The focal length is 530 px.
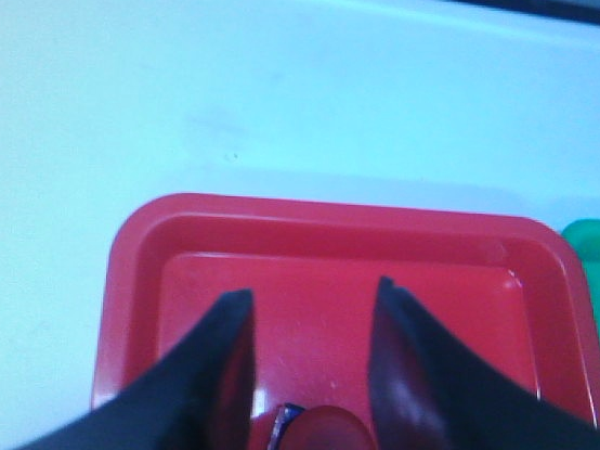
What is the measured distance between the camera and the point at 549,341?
1.011ft

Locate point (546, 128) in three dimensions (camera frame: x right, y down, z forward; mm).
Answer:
(176, -69, 376)

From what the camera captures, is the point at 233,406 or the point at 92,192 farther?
the point at 92,192

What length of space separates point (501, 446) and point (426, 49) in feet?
1.164

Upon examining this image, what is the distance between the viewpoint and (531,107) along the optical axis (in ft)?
1.243

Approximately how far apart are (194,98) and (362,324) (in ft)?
0.561

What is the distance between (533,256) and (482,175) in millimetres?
67

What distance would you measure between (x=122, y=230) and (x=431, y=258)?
175mm

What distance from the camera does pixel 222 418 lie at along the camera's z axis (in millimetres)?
91

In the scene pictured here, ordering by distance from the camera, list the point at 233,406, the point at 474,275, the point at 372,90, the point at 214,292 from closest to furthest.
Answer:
the point at 233,406 < the point at 214,292 < the point at 474,275 < the point at 372,90

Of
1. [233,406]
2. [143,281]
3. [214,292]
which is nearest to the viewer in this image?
[233,406]

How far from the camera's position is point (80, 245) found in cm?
28.8

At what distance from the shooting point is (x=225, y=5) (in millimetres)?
355

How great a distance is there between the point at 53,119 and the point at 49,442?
27.7 cm

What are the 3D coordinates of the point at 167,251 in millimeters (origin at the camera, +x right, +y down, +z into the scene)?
(-70, 14, 285)

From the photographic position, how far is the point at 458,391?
0.079 metres

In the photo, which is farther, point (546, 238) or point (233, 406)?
point (546, 238)

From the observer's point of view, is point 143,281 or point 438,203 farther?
point 438,203

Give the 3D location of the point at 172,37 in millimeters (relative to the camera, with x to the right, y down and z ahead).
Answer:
(-82, -120, 339)

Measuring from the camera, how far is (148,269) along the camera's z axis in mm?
272

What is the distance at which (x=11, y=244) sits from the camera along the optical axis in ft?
0.923

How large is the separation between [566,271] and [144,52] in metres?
0.286

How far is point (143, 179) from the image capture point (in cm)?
30.7
